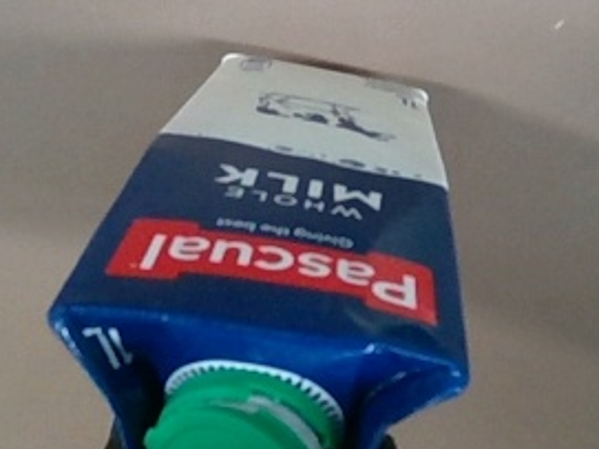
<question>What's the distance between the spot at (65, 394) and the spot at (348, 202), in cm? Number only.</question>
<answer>28.4</answer>
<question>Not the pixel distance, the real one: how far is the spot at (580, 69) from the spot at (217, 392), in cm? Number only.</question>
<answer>25.4</answer>
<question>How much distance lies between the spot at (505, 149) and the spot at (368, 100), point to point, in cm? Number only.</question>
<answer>10.8</answer>
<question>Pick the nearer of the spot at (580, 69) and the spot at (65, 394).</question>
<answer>spot at (580, 69)</answer>
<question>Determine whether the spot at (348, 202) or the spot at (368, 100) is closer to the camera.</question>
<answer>spot at (348, 202)</answer>
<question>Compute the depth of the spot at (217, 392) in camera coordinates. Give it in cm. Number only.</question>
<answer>13.4</answer>
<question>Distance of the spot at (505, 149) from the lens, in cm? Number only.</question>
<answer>35.3</answer>
